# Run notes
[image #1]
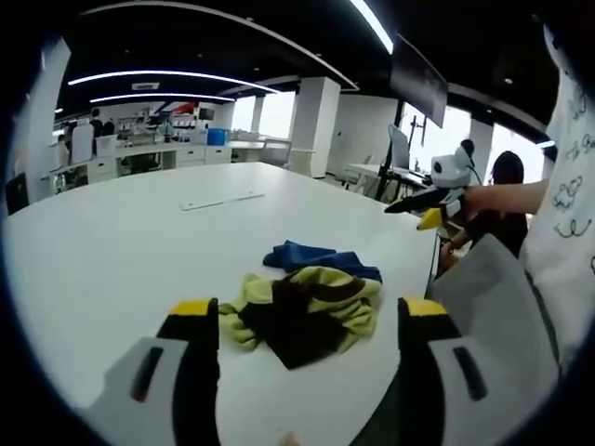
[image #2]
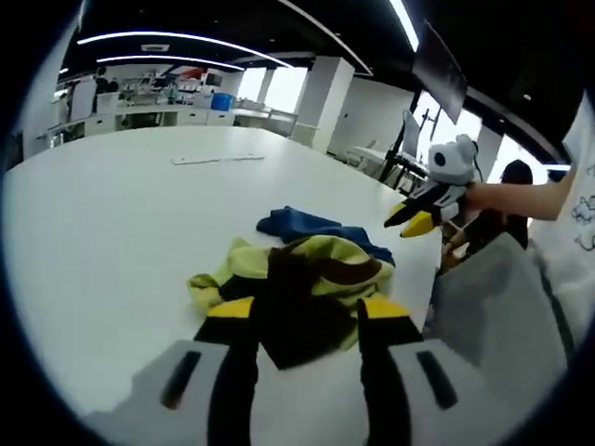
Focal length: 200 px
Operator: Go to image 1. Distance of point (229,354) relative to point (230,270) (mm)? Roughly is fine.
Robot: 154 mm
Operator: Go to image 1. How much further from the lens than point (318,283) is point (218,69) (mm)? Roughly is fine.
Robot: 3498 mm
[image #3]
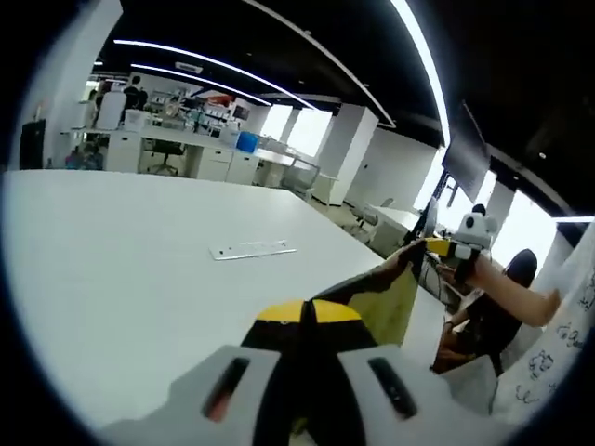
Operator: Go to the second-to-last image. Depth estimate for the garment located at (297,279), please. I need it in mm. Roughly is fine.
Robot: 153 mm
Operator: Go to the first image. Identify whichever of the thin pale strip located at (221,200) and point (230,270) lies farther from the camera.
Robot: The thin pale strip located at (221,200)
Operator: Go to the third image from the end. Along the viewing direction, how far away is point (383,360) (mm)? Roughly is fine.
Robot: 181 mm
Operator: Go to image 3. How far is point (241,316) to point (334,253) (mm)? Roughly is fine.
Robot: 492 mm
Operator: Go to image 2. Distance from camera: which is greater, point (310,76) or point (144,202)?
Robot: Point (310,76)
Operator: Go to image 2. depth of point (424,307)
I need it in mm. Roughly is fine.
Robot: 230 mm
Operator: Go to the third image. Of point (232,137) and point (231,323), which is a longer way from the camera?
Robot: Point (232,137)
